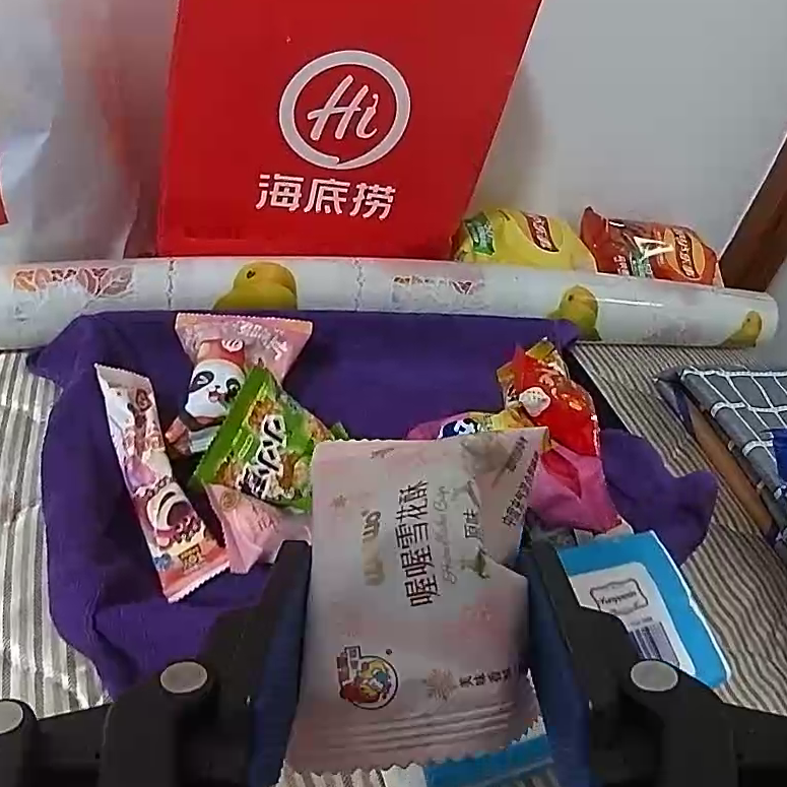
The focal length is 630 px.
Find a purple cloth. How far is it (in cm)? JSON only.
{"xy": [378, 375], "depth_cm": 41.7}
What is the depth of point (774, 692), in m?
0.303
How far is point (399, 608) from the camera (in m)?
0.099
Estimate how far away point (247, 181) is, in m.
0.387
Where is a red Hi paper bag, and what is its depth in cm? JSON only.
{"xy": [344, 67], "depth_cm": 34.6}
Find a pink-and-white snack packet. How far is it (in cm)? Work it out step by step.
Location: (417, 608)
Opposite edges: (308, 596), (526, 603)
Apparent size = √((526 − 308)² + (603 − 596)²) = 218 px
Actual size ≈ 3.7 cm
Distance = focal length × actual size ÷ apparent size = 630 × 3.7 ÷ 218 = 10.7 cm
